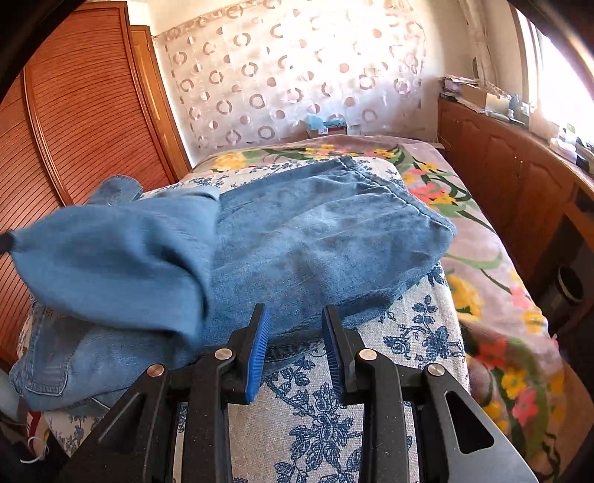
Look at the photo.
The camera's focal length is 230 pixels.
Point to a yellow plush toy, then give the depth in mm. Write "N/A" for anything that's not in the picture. N/A
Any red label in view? No
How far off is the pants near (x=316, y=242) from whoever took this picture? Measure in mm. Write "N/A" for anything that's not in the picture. 225
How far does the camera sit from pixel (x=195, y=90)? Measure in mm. 1688
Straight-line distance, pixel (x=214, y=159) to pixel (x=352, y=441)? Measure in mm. 1516
